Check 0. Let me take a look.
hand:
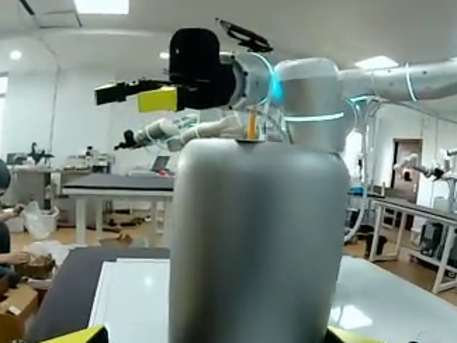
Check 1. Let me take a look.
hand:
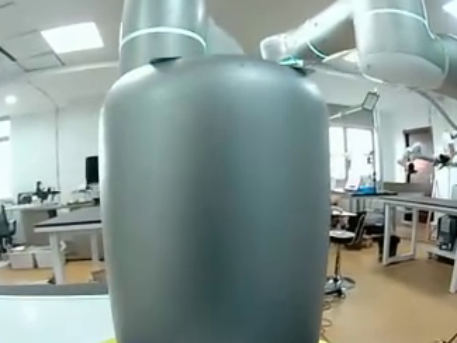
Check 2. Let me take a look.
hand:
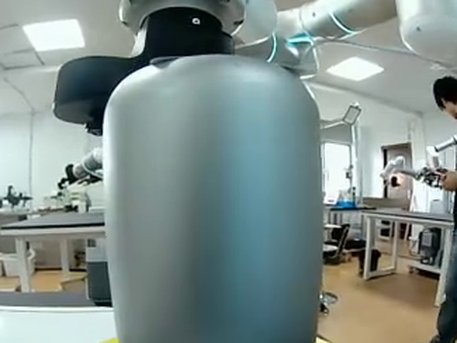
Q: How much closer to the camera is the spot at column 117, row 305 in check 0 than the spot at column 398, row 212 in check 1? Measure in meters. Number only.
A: 4.577
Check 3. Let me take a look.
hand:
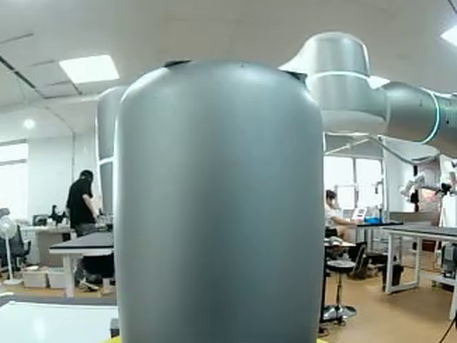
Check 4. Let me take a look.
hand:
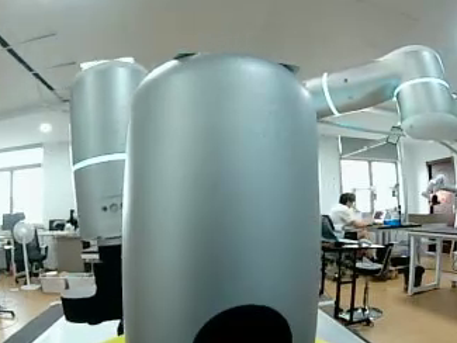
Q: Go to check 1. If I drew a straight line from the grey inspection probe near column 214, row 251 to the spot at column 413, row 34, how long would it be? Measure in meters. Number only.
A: 0.445
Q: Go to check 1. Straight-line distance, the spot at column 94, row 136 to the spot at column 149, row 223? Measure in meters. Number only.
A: 5.265
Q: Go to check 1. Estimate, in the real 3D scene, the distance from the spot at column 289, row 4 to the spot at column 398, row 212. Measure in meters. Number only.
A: 4.223
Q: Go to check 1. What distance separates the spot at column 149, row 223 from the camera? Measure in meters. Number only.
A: 0.059
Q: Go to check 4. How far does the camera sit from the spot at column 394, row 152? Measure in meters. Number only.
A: 5.025
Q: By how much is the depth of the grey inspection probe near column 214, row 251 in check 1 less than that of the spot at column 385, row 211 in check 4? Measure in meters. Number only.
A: 4.053
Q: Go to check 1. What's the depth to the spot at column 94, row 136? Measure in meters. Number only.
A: 4.766
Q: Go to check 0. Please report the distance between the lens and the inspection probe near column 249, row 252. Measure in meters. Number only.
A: 0.062
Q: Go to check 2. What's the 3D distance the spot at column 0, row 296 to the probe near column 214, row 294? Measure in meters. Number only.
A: 0.522
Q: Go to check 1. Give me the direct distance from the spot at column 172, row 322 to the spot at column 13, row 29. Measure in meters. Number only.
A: 3.305
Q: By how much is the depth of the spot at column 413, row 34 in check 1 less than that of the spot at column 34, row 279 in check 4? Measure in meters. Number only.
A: 3.219
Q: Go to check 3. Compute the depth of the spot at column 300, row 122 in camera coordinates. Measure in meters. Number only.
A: 0.074
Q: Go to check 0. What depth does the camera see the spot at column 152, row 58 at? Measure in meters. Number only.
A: 4.354
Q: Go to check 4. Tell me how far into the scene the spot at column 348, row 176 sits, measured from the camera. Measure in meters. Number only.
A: 4.884
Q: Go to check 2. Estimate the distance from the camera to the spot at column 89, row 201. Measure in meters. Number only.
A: 3.570
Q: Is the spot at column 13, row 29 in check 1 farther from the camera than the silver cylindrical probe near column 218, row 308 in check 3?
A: Yes.
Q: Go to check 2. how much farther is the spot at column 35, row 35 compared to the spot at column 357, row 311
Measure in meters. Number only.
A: 0.384
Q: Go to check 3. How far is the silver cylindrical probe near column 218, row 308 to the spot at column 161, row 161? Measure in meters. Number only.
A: 0.036
